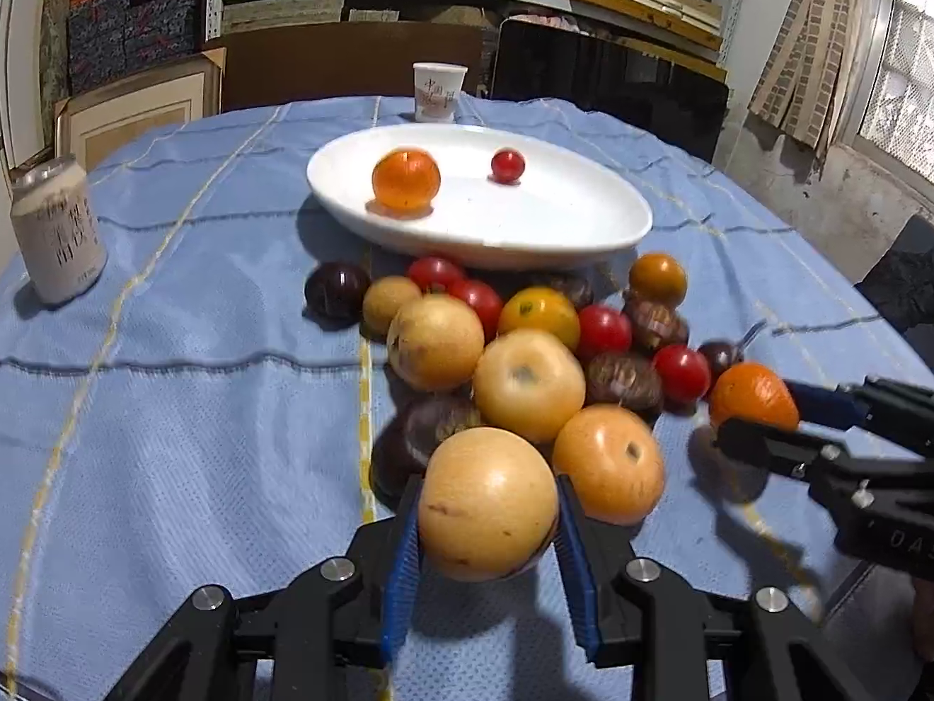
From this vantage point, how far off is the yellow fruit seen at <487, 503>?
Estimated at 9 centimetres.
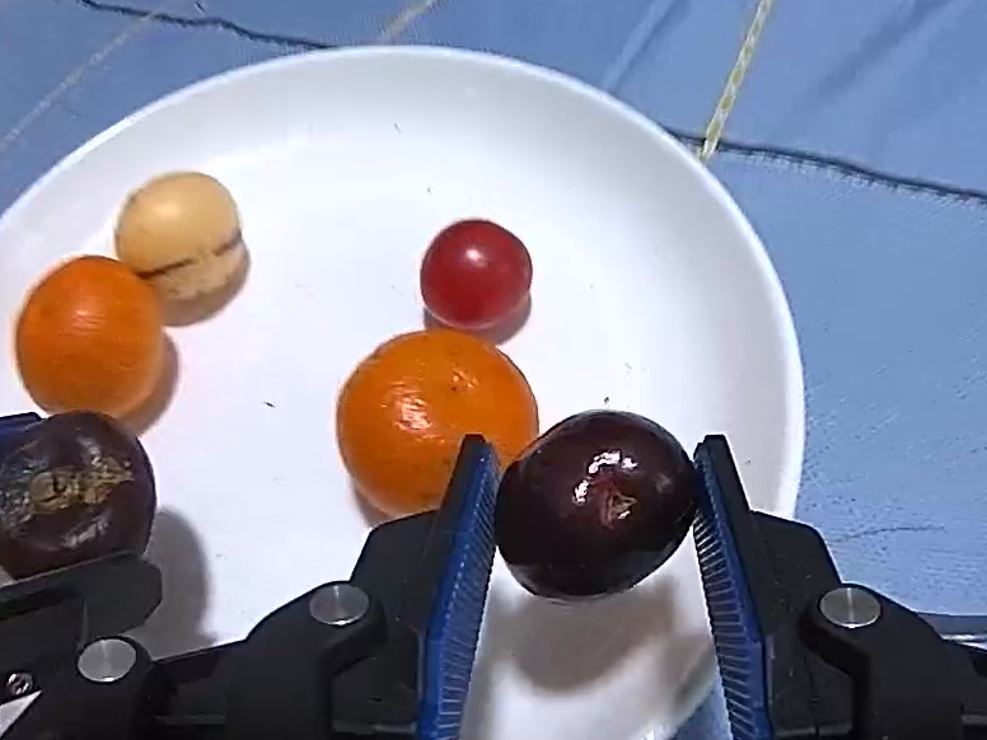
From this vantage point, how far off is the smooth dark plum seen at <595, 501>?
Estimated at 11 centimetres.
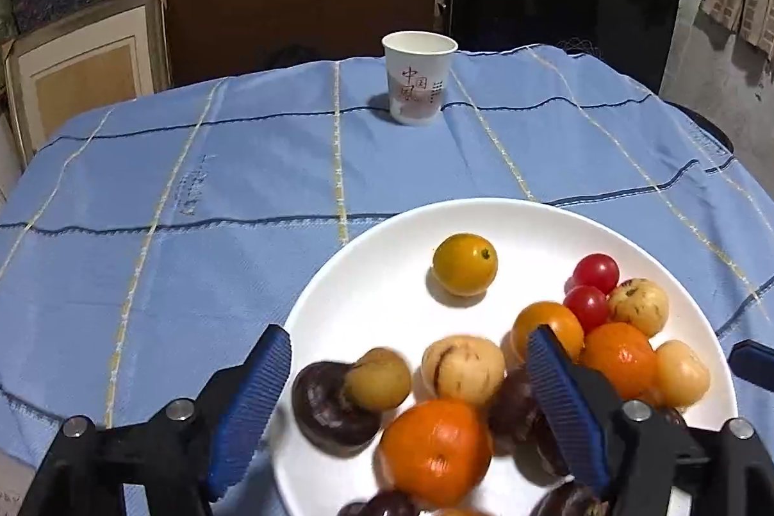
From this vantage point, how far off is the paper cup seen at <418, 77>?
Estimated at 35 centimetres.
